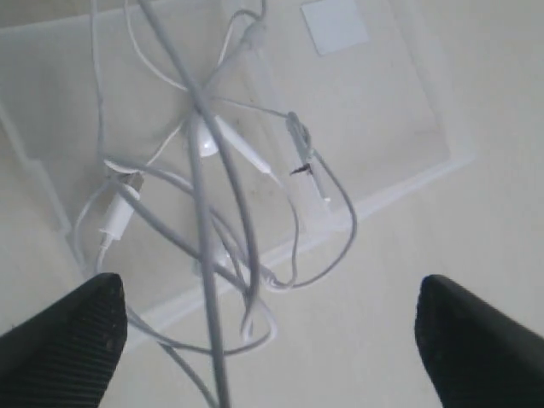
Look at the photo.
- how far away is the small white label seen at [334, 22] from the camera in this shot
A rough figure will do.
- 8 inches
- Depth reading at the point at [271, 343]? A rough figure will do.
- 7 inches
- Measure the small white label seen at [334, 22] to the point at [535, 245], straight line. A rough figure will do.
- 7 inches
